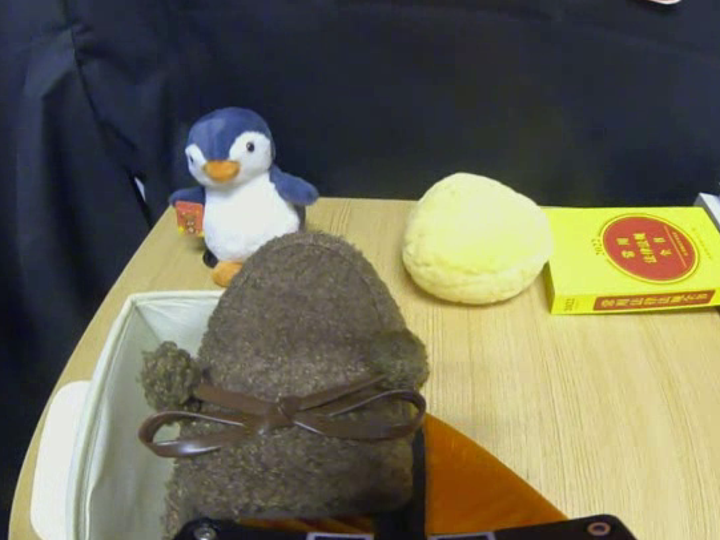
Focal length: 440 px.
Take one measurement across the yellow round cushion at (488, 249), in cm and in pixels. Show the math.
Real size ≈ 16.1 cm
Edges: (408, 215), (540, 271)
Size in pixels = sqrt((540 - 408)^2 + (271 - 215)^2) = 143 px
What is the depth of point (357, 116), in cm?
68.6
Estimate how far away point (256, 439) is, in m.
0.11
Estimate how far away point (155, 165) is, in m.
0.81
